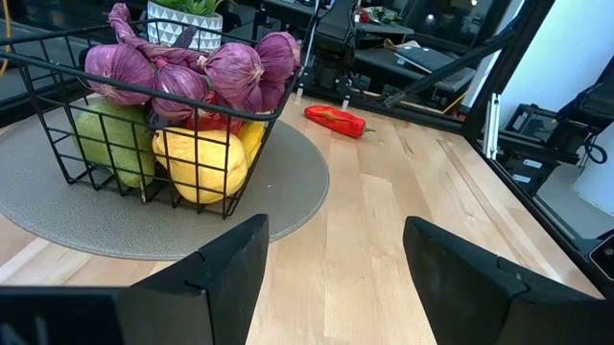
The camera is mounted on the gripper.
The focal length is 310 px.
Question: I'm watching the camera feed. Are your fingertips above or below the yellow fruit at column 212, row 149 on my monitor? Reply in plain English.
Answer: The fingertips appear below the yellow fruit at column 212, row 149 in the frame.

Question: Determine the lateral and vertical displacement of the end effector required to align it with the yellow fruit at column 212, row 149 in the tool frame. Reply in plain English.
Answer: Move 101 millimetres to the left and 21 millimetres down.

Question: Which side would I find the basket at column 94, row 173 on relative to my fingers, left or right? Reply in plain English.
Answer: I'd say left.

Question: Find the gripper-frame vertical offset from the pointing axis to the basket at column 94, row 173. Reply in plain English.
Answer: The TCP, moving up or down in the gripper's own frame to center on the basket at column 94, row 173, needs to go 55 millimetres down.

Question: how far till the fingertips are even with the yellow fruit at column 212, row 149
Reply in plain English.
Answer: The yellow fruit at column 212, row 149: 183 millimetres.

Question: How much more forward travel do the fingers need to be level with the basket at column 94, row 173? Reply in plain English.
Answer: The basket at column 94, row 173 is 211 millimetres ahead.

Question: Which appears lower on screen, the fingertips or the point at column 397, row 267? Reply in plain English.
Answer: The point at column 397, row 267 is lower in the photo.

